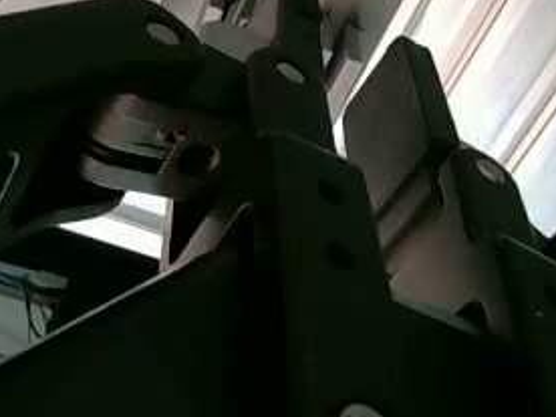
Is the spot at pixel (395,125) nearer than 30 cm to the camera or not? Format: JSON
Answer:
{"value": true}
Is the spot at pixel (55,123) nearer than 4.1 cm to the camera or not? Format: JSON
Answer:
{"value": false}
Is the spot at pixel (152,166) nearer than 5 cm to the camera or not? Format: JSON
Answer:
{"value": false}
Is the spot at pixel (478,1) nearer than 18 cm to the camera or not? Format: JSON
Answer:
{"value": false}
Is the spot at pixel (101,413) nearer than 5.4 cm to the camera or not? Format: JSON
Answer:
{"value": false}
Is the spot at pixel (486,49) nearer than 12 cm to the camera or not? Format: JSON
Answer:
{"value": false}
